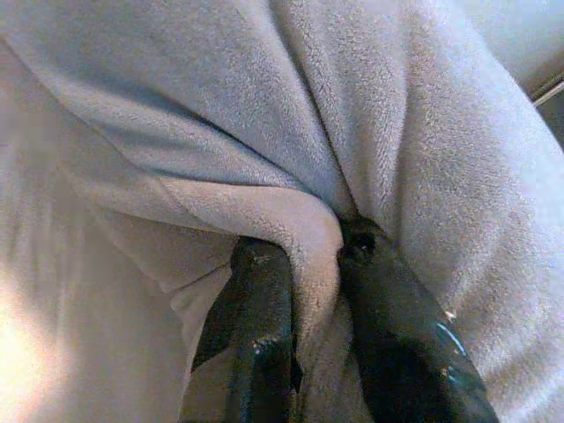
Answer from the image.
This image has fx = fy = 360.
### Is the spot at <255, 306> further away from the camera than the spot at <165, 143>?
No

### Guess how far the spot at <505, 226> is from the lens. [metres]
0.078m

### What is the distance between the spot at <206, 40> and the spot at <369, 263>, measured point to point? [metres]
0.060m

